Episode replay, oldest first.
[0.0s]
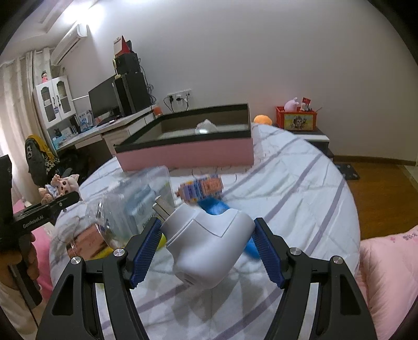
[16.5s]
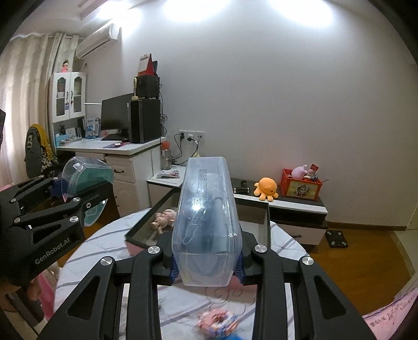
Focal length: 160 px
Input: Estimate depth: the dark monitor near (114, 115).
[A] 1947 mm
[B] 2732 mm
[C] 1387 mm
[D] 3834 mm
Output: [C] 1387 mm
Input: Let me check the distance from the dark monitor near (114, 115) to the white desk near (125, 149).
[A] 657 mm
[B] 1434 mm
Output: [A] 657 mm
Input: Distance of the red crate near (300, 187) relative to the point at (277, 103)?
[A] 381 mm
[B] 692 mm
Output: [B] 692 mm
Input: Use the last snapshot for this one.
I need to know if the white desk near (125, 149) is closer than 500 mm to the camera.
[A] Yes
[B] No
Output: [B] No
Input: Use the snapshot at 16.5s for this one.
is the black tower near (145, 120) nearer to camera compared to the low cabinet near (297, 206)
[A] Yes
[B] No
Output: [B] No
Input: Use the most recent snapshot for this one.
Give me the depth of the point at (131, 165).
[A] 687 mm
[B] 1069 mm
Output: [B] 1069 mm
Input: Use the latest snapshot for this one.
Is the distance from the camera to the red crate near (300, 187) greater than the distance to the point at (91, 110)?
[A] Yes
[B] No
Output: [B] No
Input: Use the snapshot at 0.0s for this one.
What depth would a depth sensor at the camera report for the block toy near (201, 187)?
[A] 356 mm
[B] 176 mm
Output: [B] 176 mm
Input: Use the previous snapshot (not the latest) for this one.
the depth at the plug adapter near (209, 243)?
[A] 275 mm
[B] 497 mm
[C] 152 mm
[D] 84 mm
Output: [D] 84 mm
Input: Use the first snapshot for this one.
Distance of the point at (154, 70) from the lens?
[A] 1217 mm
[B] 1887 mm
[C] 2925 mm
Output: [A] 1217 mm
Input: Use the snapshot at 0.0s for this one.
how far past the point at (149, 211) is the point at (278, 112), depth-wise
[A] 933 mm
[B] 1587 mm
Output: [A] 933 mm
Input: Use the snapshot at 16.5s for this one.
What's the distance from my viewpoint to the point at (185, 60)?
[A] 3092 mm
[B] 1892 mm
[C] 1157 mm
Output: [C] 1157 mm
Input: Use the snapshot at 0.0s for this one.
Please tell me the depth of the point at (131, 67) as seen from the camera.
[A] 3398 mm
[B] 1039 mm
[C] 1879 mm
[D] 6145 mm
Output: [B] 1039 mm
